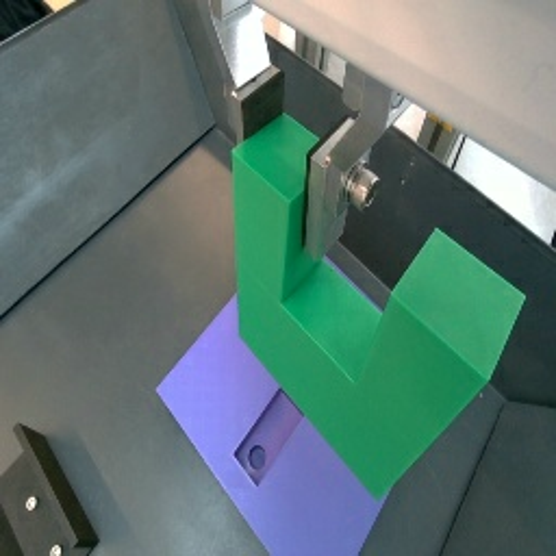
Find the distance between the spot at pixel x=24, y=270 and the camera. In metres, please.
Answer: That's 0.461 meters.
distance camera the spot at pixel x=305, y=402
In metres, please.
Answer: Somewhere near 0.177 meters.
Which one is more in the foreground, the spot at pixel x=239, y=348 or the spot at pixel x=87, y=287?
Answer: The spot at pixel x=239, y=348 is nearer.
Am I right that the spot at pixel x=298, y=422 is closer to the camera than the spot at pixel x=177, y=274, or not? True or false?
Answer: True.
